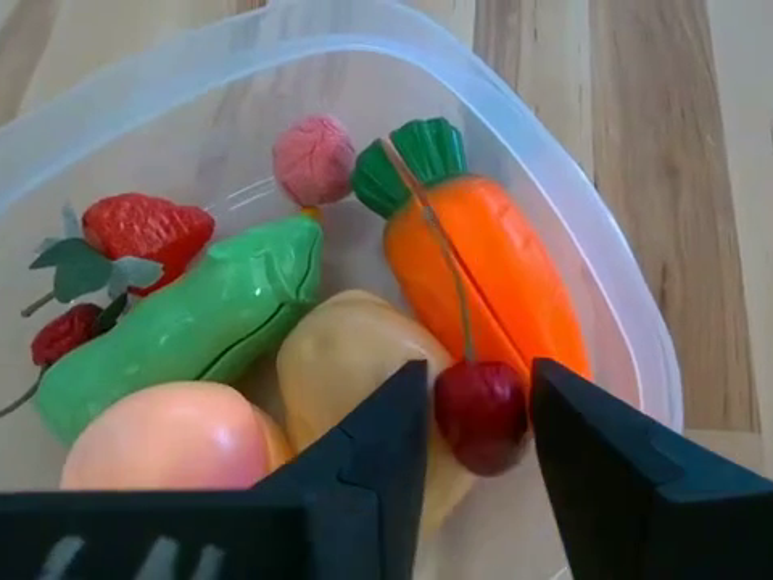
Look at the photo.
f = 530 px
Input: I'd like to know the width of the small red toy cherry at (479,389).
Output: 0.7 in
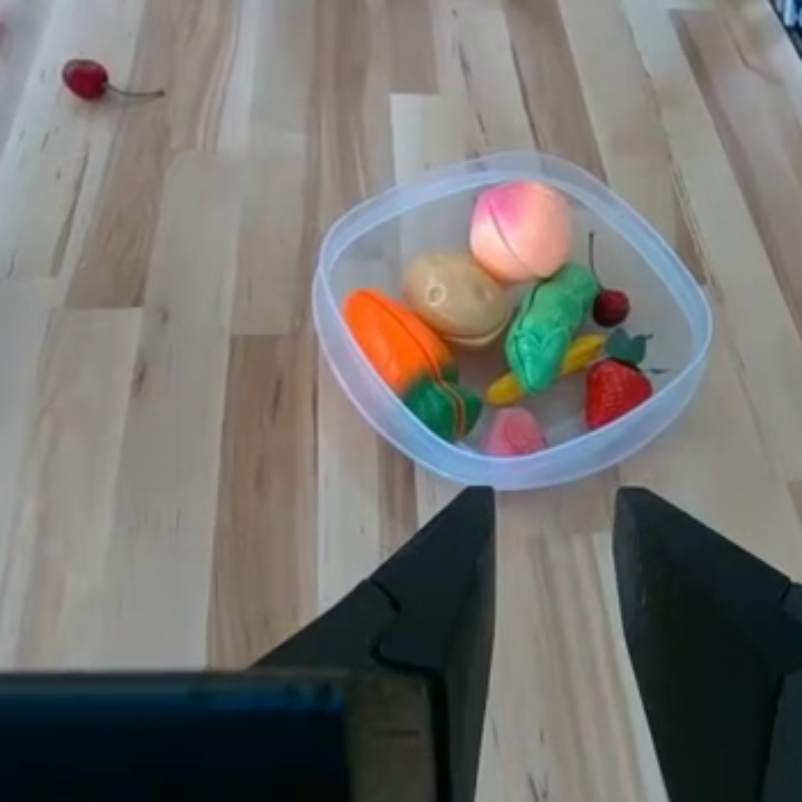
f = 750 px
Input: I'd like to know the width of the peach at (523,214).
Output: 1.8 in
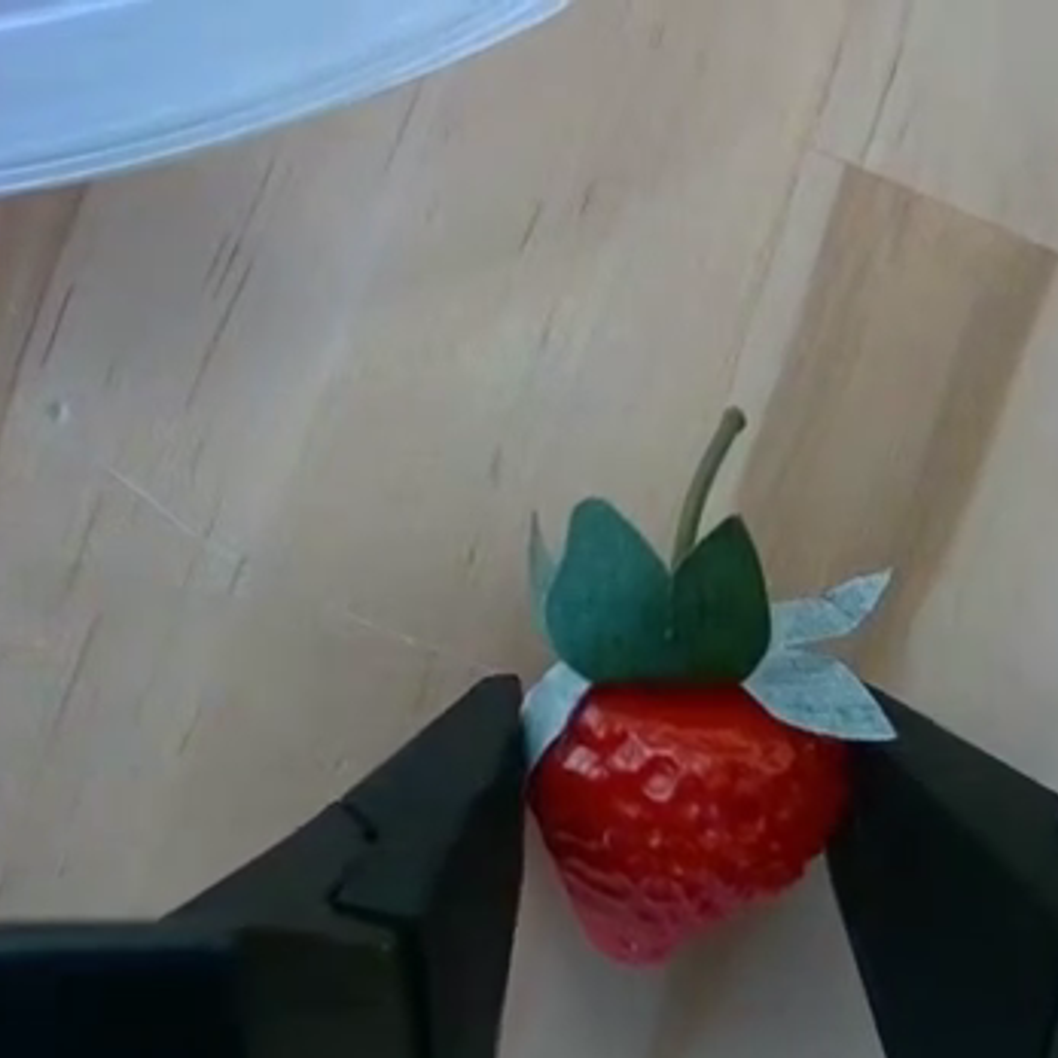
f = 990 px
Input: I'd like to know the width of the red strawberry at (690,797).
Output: 1.0 in
